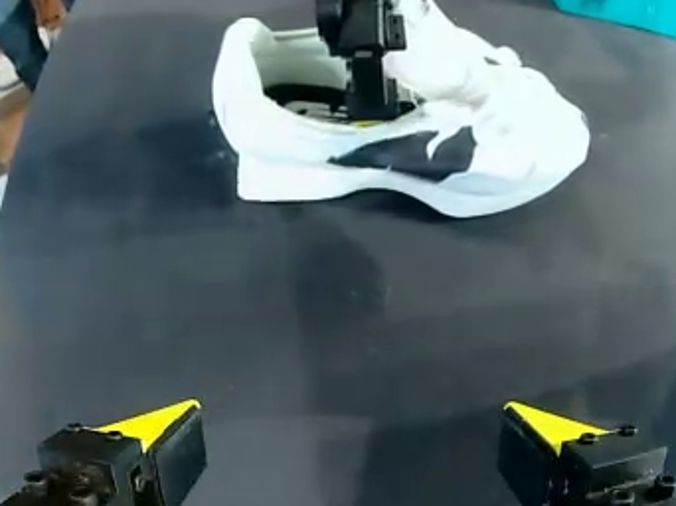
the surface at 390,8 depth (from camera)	6.0 inches
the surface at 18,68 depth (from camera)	35.9 inches
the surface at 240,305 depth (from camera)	11.2 inches
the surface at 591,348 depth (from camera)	10.7 inches
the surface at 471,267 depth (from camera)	11.6 inches
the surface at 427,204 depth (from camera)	11.8 inches
